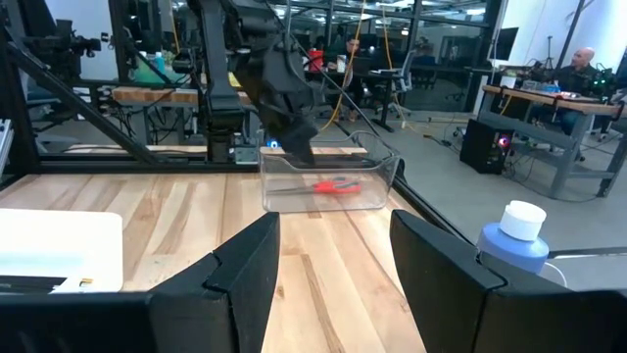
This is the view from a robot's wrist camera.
Q: Find out if the spot at pixel (x=259, y=50) is farther than 0.9 m from the camera
(Y/N)
A: N
Q: Is the spot at pixel (x=170, y=66) set back farther from the camera than the spot at pixel (x=598, y=59)? (Y/N)
A: N
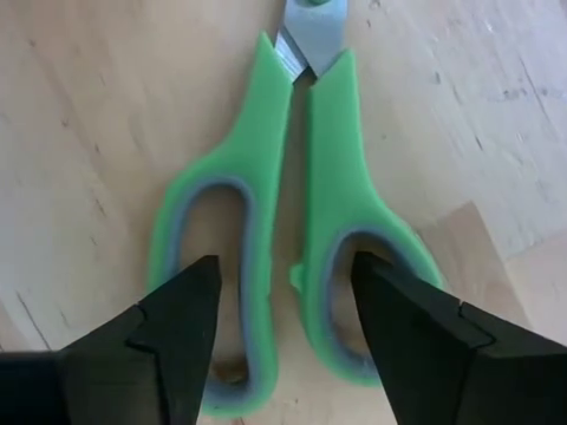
Q: Find out if the spot at pixel (x=410, y=376) is farther than 0.1 m from the camera
(Y/N)
A: N
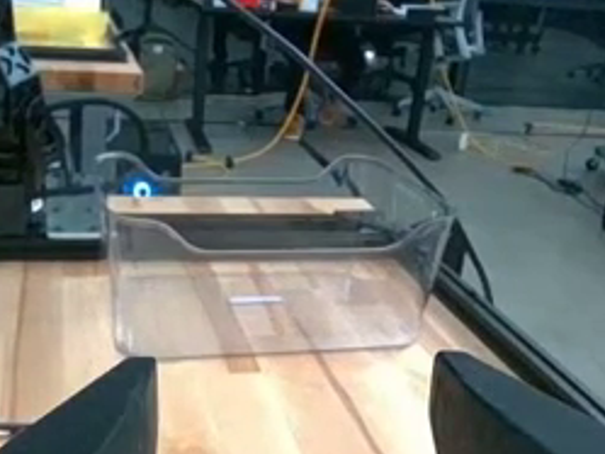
Q: Find out if the spot at pixel (x=572, y=404) is farther than 1 m from the camera
(Y/N)
A: N
